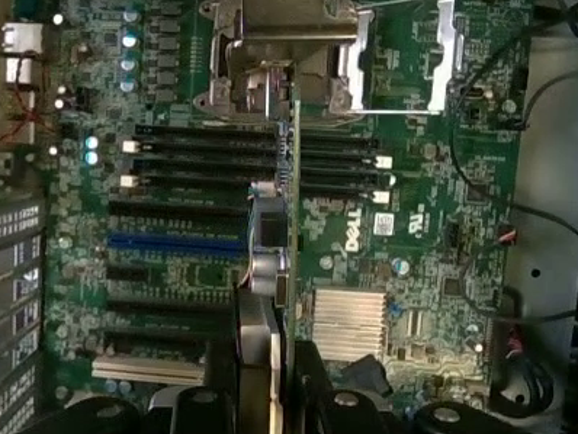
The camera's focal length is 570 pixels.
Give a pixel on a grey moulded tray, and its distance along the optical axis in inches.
Grey moulded tray not visible

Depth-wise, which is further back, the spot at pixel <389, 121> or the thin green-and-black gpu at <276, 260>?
The spot at pixel <389, 121>

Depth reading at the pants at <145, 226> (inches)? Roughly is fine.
Can't see any pants

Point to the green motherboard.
<424, 230>

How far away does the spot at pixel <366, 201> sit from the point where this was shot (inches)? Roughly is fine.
~14 inches

